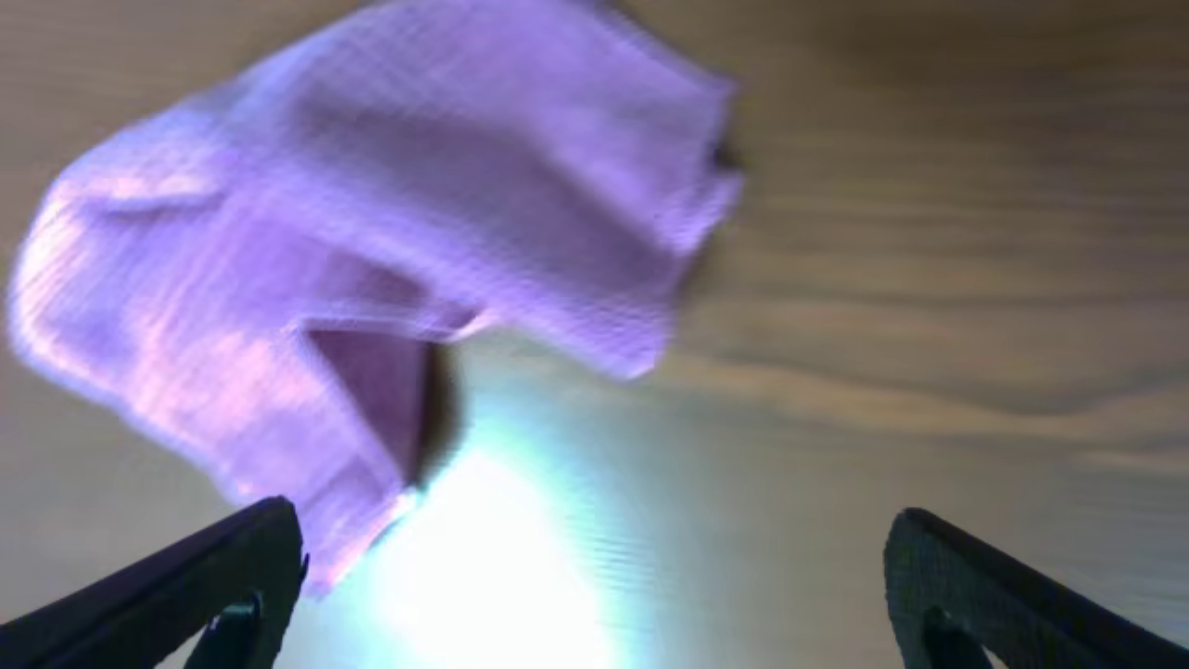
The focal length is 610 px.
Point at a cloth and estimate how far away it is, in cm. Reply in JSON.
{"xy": [361, 201], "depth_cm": 19.0}
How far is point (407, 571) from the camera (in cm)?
25.2
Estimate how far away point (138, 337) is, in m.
0.242
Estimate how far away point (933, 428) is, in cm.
21.1
